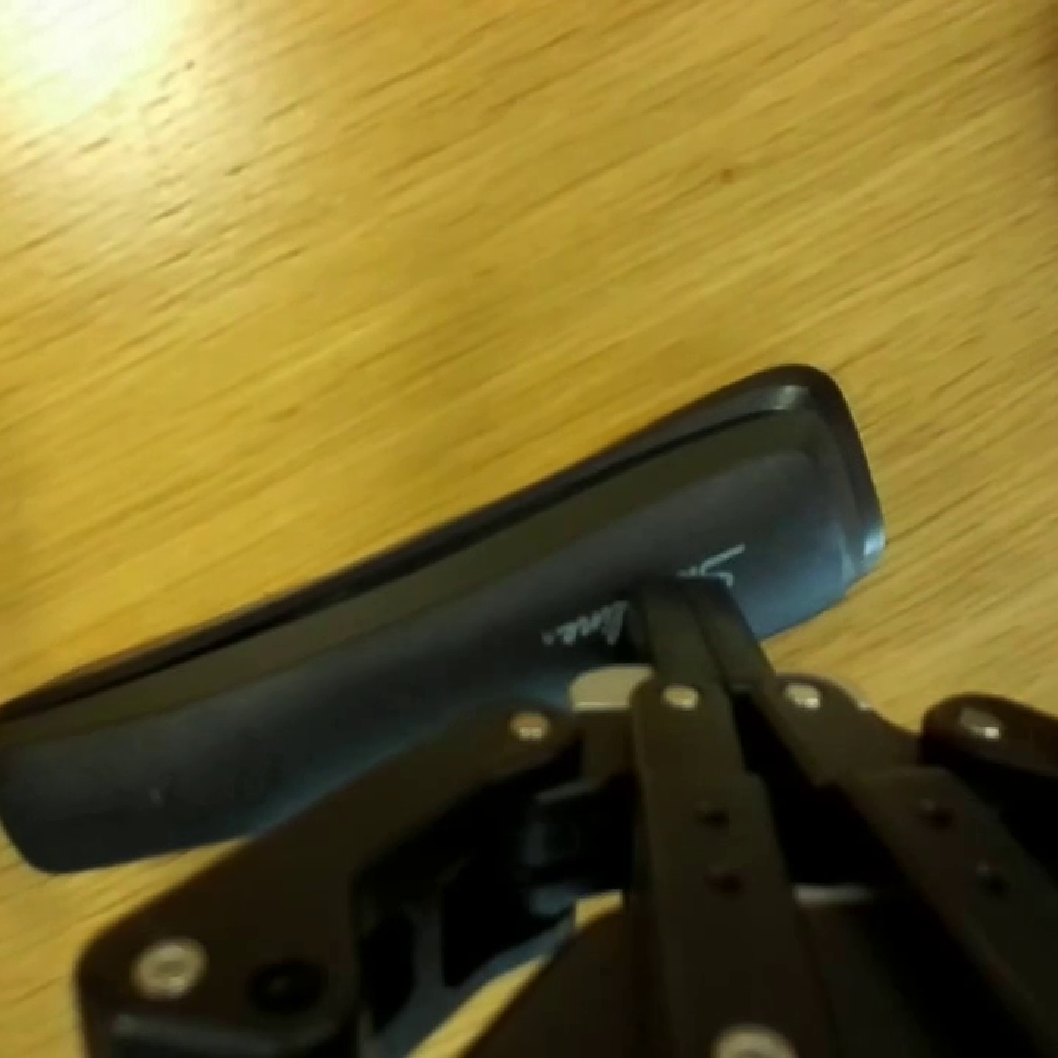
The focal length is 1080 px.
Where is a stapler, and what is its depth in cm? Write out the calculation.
Position in the image: (413, 645)
Endpoints: (9, 836), (866, 460)
Apparent size = √((866 − 9)² + (836 − 460)²) = 936 px
Physical size ≈ 15.5 cm
Depth = focal length × physical size ÷ apparent size = 1080 × 15.5 ÷ 936 = 17.9 cm
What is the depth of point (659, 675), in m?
0.134
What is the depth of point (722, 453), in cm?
17.9
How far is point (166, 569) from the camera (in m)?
0.207
